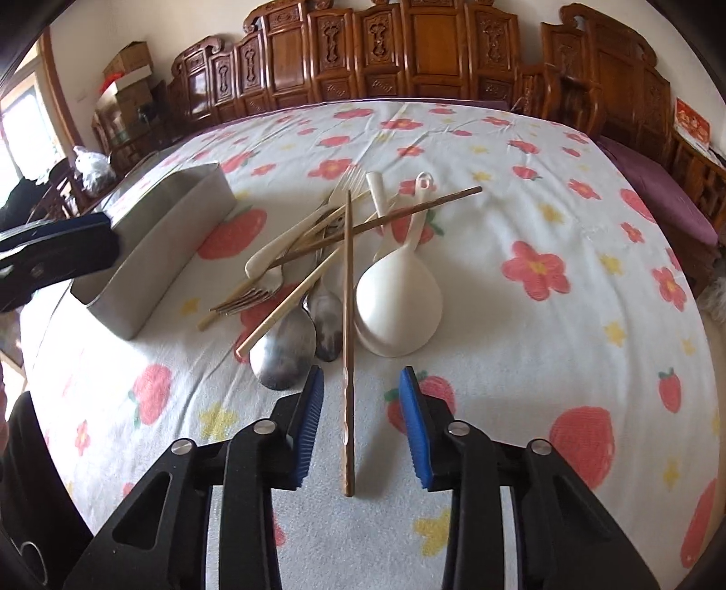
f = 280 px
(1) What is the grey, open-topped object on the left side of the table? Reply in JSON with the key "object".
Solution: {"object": "rectangular box"}
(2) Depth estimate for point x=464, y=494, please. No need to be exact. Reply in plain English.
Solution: Around 2 inches.
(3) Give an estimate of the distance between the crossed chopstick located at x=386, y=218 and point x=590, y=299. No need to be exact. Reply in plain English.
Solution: Around 7 inches, point to point.
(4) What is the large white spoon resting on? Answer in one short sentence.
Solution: The large white spoon is resting on the patterned tablecloth.
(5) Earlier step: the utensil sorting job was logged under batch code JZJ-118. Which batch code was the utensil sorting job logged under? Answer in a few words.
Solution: Batch code JZJ-118
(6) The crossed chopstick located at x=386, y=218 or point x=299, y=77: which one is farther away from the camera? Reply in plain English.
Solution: Point x=299, y=77 is farther.
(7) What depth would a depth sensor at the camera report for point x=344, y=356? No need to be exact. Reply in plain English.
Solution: Somewhere near 6 inches.
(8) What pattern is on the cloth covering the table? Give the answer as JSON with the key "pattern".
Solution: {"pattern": "strawberries and flowers"}
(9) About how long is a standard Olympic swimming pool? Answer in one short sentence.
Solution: A standard Olympic swimming pool is 50 metres long.
